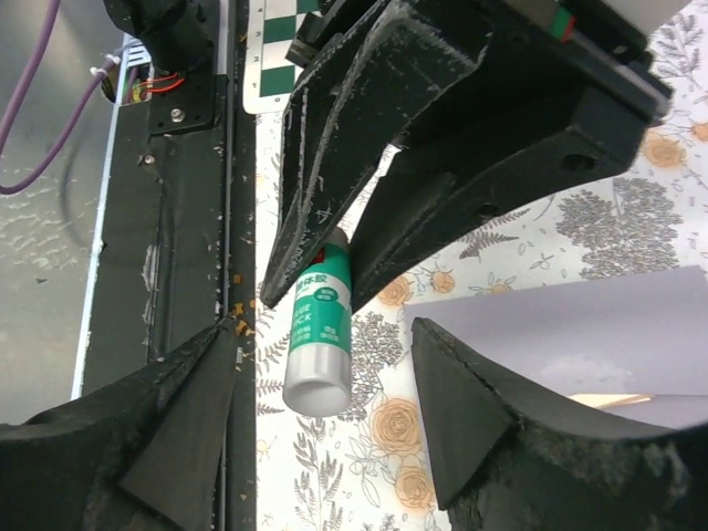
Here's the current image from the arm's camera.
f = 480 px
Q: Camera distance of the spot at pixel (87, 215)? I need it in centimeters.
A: About 45.4 cm.
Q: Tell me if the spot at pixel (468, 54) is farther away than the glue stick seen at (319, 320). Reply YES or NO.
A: NO.
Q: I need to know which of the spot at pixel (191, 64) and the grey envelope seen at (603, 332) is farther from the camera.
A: The spot at pixel (191, 64).
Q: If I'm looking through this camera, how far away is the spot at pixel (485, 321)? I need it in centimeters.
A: About 36.9 cm.
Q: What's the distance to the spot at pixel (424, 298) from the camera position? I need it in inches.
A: About 15.1 in.
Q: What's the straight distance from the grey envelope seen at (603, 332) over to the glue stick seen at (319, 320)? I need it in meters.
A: About 0.286 m.
